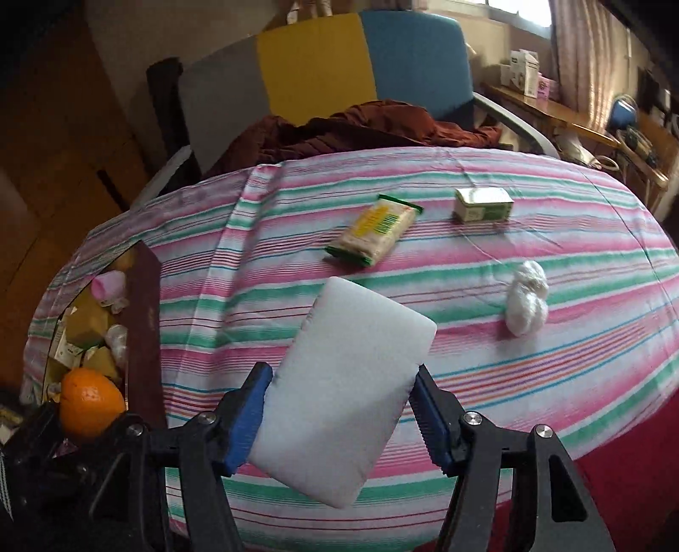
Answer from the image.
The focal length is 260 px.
The real-world distance between the white sponge block @ column 348, row 382 and the small green-white carton @ column 482, row 205 is approximately 26.1 centimeters.
The camera sees the pink-green striped cloth @ column 552, row 255 at a depth of 23.0 centimeters.
The camera is separated from the white crumpled wad @ column 526, row 304 by 17.1 centimeters.
The z-distance from the camera to the small green-white carton @ column 482, row 205 is 25.3 centimeters.
The white sponge block @ column 348, row 382 sits 10.3 centimeters from the camera.
